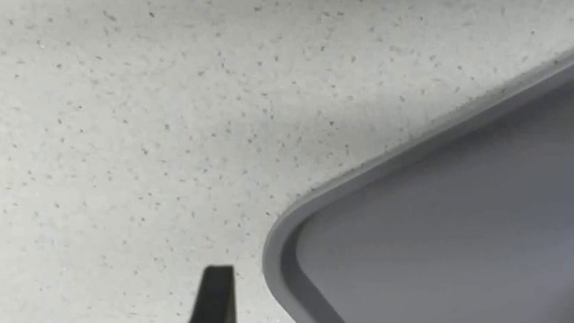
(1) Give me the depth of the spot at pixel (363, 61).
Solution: 33.0 cm
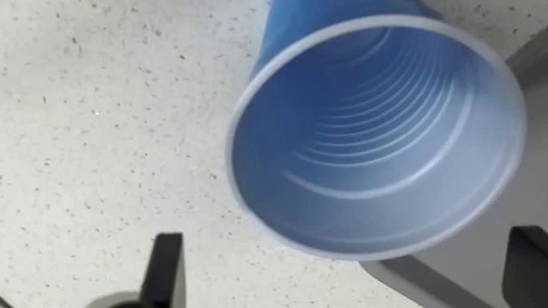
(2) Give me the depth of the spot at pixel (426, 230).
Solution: 21.4 cm
